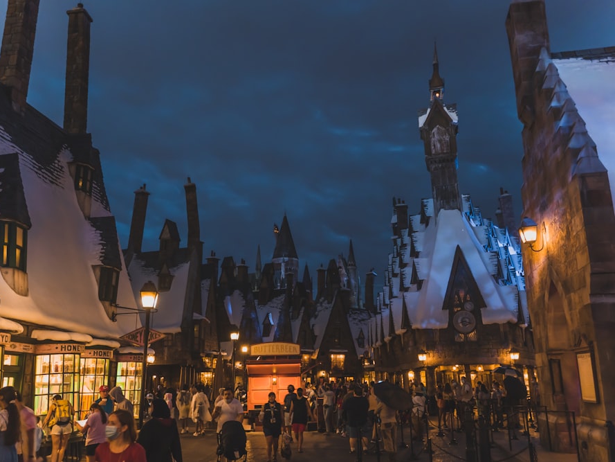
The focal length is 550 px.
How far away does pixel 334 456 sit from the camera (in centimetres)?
1421

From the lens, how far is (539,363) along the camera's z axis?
1374 centimetres

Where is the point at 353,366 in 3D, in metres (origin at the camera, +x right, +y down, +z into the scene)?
(4.81, 14.10, 57.35)

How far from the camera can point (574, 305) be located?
10870 mm

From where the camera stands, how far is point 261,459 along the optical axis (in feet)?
45.1

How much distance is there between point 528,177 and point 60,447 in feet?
41.5

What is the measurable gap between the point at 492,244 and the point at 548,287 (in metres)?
28.2

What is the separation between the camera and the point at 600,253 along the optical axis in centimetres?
988

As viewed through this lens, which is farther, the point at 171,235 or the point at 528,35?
the point at 171,235

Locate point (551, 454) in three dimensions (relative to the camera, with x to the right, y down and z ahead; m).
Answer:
(5.48, 5.00, 12.46)

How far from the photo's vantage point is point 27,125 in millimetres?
18552

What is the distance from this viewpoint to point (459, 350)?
34943 mm

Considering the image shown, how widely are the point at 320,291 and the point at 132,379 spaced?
41.6m

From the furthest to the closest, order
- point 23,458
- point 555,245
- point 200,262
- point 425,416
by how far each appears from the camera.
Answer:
point 200,262
point 425,416
point 555,245
point 23,458

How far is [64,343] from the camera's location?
15.3 m

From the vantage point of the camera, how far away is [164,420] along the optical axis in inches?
264

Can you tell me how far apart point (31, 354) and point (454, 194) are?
34.4 metres

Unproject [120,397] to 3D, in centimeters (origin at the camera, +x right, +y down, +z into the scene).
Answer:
(-391, 346, 1140)

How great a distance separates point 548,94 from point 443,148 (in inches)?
1344

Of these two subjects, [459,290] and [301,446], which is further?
[459,290]

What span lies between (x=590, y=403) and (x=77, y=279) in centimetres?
1528

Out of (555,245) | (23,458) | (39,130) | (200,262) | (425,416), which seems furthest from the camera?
(200,262)
